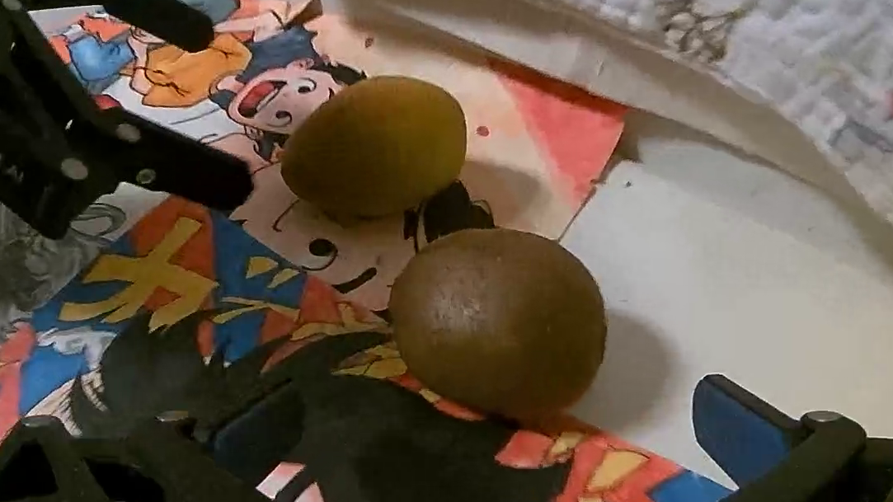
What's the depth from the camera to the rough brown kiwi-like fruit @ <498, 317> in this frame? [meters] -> 0.165
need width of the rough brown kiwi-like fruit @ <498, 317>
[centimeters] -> 6.4
